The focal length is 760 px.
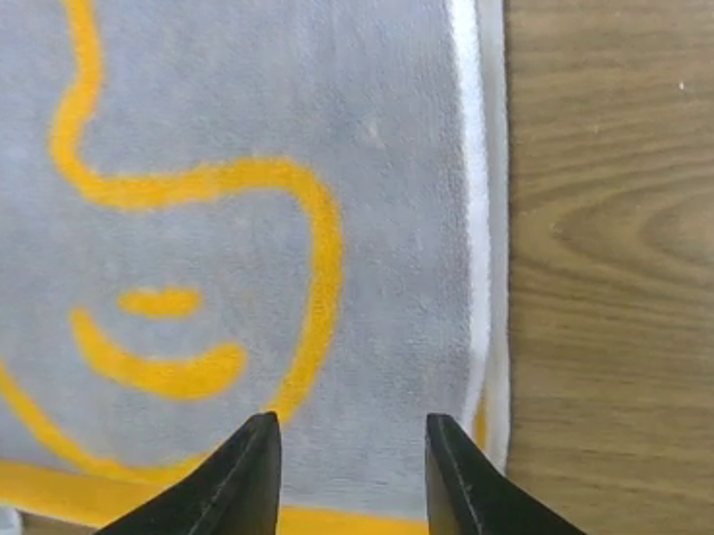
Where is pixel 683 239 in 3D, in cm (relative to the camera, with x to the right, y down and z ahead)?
(7.5, -0.6, 17.3)

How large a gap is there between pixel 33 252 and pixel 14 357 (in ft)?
0.121

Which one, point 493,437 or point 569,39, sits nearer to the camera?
point 569,39

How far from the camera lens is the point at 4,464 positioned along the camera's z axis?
248 mm

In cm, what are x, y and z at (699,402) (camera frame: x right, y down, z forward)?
(8.4, 3.3, 18.1)

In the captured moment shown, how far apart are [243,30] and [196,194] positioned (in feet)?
0.142

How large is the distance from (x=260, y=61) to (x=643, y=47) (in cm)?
9.0

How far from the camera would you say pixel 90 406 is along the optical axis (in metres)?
0.234

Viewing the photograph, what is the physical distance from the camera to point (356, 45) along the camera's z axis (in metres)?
0.184

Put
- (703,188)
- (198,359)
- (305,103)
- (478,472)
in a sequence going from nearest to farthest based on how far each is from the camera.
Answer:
(478,472) < (703,188) < (305,103) < (198,359)

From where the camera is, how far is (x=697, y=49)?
0.163 meters

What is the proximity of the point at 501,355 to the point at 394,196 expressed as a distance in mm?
48

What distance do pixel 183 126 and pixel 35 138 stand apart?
0.159 feet

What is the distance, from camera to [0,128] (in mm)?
225

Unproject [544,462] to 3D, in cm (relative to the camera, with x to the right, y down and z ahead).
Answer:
(5.0, 5.2, 19.8)

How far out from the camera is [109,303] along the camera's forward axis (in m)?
0.223

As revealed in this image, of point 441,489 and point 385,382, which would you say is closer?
point 441,489

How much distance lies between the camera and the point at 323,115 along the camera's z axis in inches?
7.48

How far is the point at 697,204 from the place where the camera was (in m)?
0.170

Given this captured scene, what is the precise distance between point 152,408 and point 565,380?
0.119 meters

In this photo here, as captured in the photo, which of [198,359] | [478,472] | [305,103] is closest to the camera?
[478,472]

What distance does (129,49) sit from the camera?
20.2 cm

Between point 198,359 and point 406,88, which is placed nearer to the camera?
point 406,88
